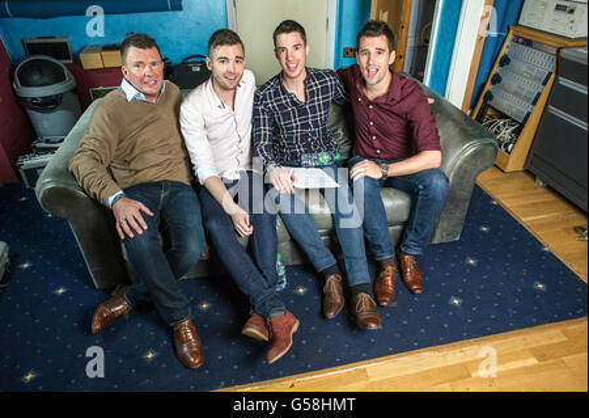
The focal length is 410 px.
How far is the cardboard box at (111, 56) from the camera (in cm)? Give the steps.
Endpoints: (111, 44), (111, 68)
True span: about 19.0 cm
Apparent span = 68 - 44 = 24 px
Depth = focal length * true span / apparent span = 410 * 19.0 / 24 = 324.6 cm
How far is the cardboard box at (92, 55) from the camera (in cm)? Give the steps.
Endpoints: (91, 44), (91, 69)
True span: about 19.7 cm
Apparent span = 69 - 44 = 25 px
Depth = focal length * true span / apparent span = 410 * 19.7 / 25 = 323.1 cm
